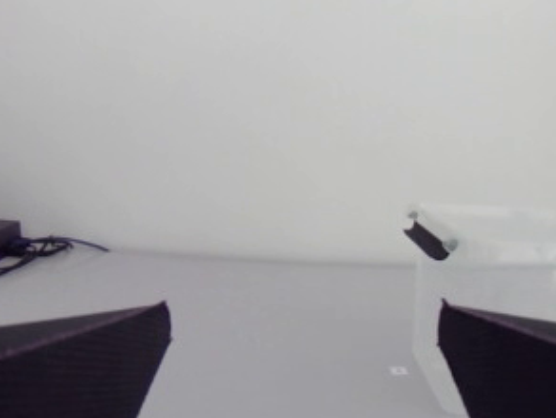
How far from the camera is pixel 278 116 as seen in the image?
0.76 meters

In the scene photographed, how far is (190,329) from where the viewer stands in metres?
0.52

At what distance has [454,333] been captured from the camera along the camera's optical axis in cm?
9.4

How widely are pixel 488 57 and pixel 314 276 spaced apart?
0.54 meters

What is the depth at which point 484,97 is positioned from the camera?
0.75 metres

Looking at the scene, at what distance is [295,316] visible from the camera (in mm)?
571

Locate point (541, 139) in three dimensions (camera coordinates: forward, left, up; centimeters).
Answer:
(76.0, -54.2, 14.3)

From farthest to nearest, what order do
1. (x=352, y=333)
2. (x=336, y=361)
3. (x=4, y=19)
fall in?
(x=4, y=19) > (x=352, y=333) > (x=336, y=361)

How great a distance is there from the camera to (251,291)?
0.65m

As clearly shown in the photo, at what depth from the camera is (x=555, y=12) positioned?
69.9cm

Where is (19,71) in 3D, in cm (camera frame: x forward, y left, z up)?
(73.9, 53.5, 27.9)

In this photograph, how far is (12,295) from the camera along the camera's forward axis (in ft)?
1.80

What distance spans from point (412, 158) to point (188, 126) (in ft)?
1.37

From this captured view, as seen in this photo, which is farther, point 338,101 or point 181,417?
point 338,101

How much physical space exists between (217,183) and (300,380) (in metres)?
0.45

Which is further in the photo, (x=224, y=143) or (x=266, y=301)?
(x=224, y=143)

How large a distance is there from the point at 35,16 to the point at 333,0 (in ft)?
1.97

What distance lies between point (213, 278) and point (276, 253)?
5.96 inches

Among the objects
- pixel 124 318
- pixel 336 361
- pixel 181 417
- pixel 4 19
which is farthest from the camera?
pixel 4 19

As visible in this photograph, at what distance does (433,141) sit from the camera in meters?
0.77

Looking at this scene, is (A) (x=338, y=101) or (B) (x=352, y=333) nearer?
(B) (x=352, y=333)

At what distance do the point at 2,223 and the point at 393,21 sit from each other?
0.84 m

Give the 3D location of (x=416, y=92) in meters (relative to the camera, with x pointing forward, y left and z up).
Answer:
(0.748, -0.255, 0.217)
